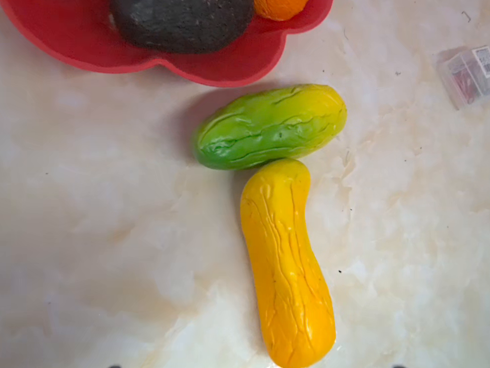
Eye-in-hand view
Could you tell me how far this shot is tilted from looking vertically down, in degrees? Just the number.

25

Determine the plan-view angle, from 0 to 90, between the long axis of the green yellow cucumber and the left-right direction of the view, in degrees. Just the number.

21

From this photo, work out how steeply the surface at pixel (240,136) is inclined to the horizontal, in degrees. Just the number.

20

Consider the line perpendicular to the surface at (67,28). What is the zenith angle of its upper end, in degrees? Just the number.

39

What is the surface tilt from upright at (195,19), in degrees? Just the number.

44

